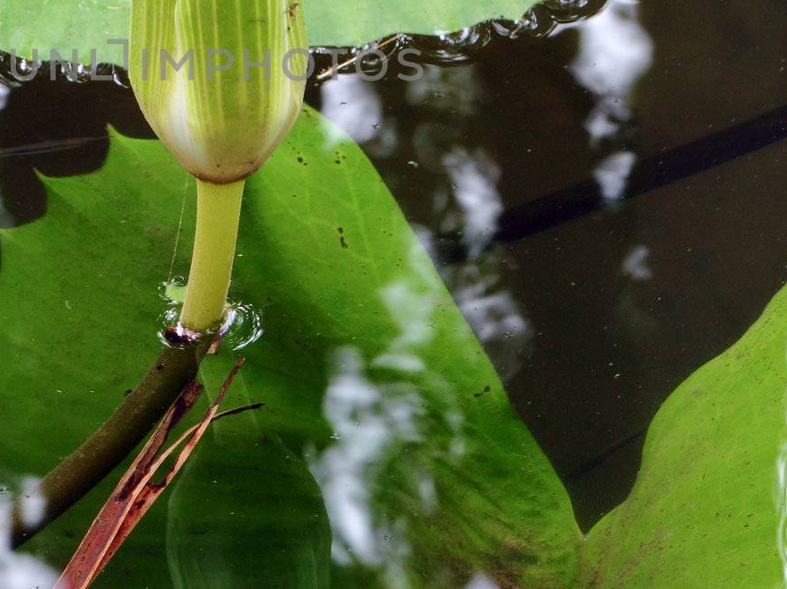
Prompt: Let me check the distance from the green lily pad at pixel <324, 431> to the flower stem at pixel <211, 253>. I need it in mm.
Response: 48 millimetres

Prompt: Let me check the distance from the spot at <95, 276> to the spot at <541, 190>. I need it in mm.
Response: 105 millimetres

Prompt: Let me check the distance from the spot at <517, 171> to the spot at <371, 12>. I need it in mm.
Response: 58 millimetres

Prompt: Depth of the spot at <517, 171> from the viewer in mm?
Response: 429 millimetres

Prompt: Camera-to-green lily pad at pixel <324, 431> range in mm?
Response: 372 millimetres

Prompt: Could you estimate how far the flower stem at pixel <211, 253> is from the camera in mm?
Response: 350 millimetres

